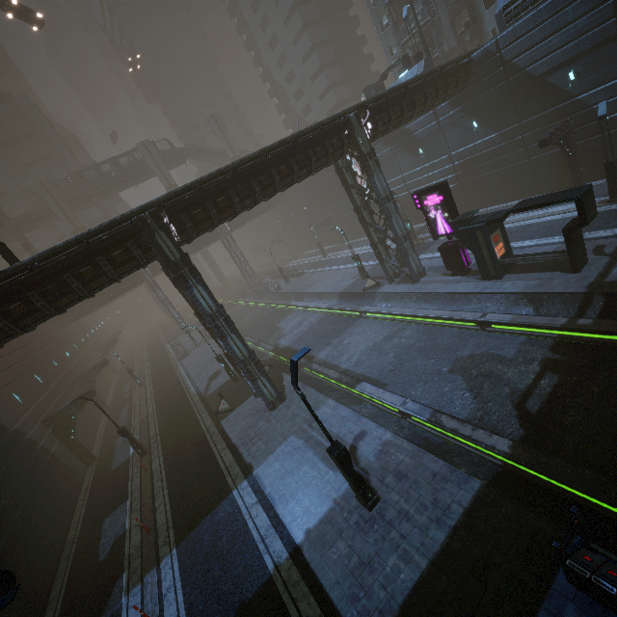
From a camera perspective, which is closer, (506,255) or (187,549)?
(187,549)

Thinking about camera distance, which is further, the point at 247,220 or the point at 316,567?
the point at 247,220

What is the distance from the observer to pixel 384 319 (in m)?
22.6

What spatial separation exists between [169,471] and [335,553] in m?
12.2

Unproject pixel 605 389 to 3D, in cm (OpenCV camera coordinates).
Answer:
(1008, 276, 1046)

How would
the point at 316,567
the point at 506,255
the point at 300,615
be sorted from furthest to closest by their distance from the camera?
the point at 506,255 → the point at 316,567 → the point at 300,615

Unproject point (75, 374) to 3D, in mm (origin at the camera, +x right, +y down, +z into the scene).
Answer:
(-26367, 7479, 34938)

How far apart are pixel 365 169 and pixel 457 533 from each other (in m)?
19.0

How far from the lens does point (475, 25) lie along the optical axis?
33.3 meters

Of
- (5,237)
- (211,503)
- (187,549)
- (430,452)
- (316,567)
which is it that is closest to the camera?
(316,567)

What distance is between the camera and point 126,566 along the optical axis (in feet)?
42.4

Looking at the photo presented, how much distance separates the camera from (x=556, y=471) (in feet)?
27.8

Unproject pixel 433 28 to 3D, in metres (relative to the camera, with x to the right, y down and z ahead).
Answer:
(13.81, -30.98, 34.12)

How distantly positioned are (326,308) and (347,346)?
7.58m

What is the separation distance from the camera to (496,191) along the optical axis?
2797cm

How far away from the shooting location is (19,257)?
2314 inches

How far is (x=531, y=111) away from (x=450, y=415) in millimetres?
24385

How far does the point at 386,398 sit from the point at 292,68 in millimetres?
62792

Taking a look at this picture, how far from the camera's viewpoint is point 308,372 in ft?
69.3

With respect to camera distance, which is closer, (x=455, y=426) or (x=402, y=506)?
(x=402, y=506)

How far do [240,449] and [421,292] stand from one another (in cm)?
1491

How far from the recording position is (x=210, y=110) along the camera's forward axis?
236ft

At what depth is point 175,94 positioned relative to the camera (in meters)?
68.2
